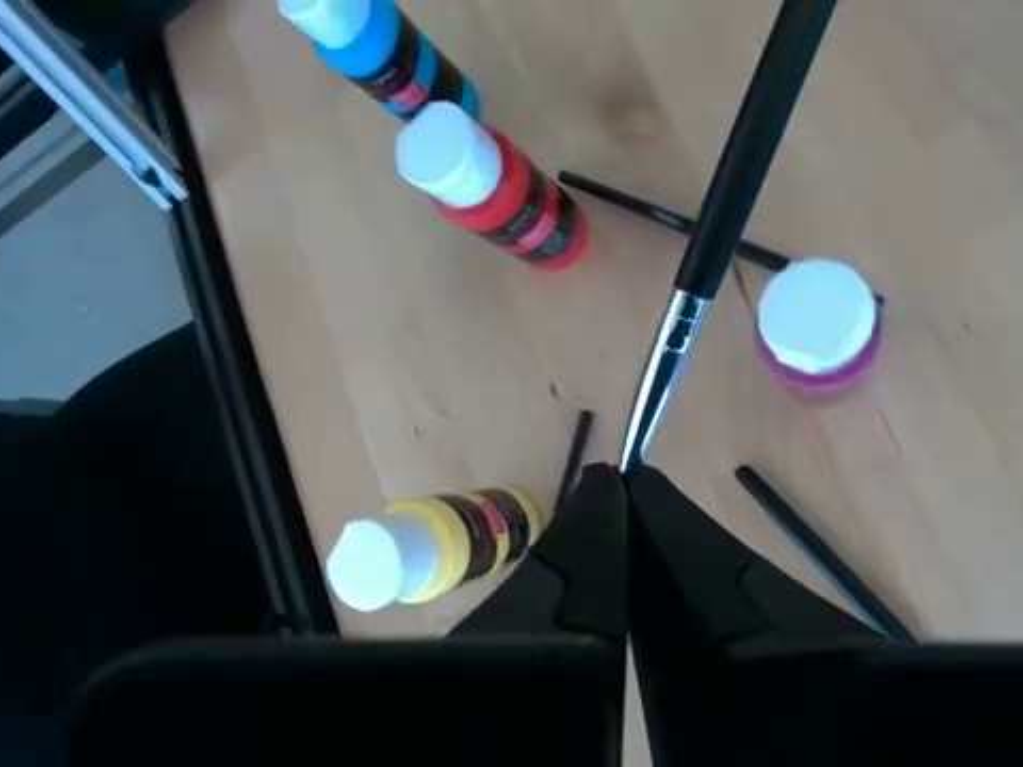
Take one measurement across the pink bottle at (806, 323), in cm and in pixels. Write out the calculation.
Actual size: about 2.8 cm
Endpoints: (755, 323), (879, 323)
Apparent size = 879 - 755 = 124 px
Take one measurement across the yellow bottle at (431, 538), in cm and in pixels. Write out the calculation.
Actual size: about 3.1 cm
Endpoints: (424, 498), (442, 595)
Apparent size = sqrt((442 - 424)^2 + (595 - 498)^2) = 99 px
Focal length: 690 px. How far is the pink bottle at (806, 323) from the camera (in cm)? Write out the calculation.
Distance from the camera = focal length * actual size / apparent size = 690 * 2.8 / 124 = 15.6 cm
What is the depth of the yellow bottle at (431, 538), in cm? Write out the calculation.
Distance from the camera = focal length * actual size / apparent size = 690 * 3.1 / 99 = 21.6 cm
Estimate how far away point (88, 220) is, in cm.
167.9
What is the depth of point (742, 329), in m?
0.269
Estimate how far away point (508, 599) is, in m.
0.064
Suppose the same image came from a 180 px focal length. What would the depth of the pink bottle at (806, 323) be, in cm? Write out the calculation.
Distance from the camera = focal length * actual size / apparent size = 180 * 2.8 / 124 = 4.1 cm
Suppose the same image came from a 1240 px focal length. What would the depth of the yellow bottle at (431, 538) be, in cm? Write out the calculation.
Distance from the camera = focal length * actual size / apparent size = 1240 * 3.1 / 99 = 38.8 cm
